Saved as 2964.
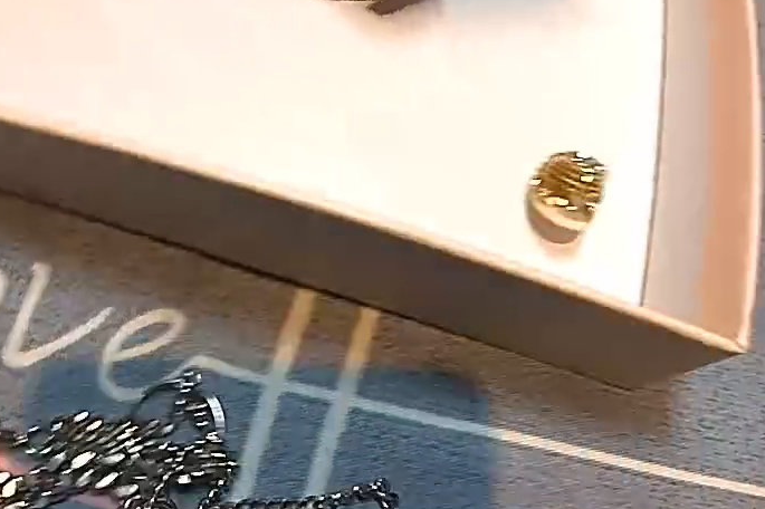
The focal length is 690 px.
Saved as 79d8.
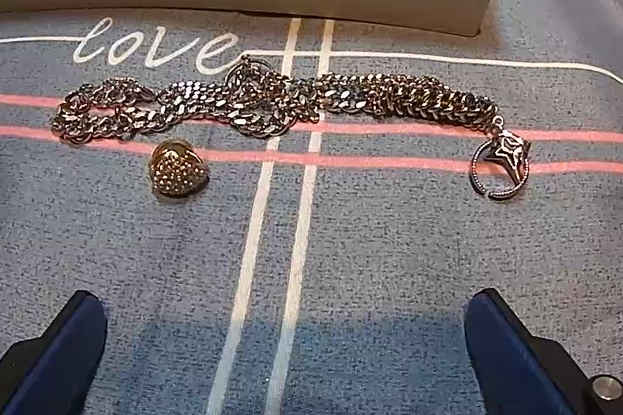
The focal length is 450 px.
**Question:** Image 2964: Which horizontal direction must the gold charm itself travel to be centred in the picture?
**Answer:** left

